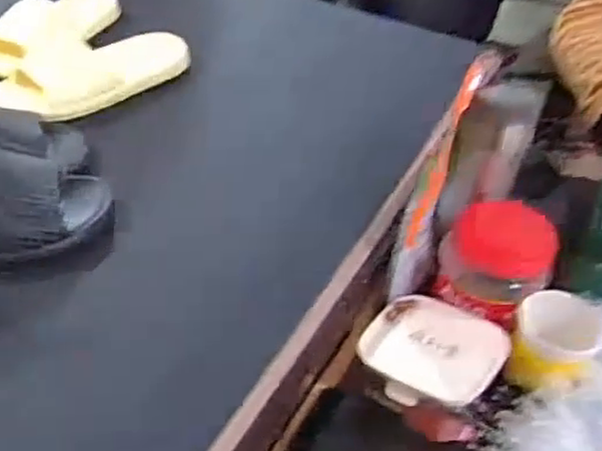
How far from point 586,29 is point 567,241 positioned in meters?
0.271

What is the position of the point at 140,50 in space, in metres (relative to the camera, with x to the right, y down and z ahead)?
(-0.197, -0.211, 0.818)

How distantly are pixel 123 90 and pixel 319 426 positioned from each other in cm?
43.5

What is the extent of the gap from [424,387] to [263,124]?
43.5cm

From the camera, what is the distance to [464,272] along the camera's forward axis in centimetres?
70.5

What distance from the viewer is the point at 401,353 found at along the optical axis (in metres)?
0.635

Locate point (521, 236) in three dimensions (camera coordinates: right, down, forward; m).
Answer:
(0.194, 0.012, 0.672)

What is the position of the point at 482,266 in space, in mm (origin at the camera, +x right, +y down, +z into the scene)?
(167, 41, 698)

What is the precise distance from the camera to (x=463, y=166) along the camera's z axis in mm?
697

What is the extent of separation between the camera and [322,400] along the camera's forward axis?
0.652 metres

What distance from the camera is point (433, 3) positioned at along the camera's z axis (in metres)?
1.308

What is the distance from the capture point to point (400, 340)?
643 millimetres

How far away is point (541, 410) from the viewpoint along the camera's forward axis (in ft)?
2.070

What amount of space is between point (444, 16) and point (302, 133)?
0.528 meters

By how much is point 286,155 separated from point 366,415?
0.365 meters

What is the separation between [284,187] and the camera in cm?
84.4

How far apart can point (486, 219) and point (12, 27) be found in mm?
612

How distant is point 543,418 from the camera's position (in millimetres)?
628
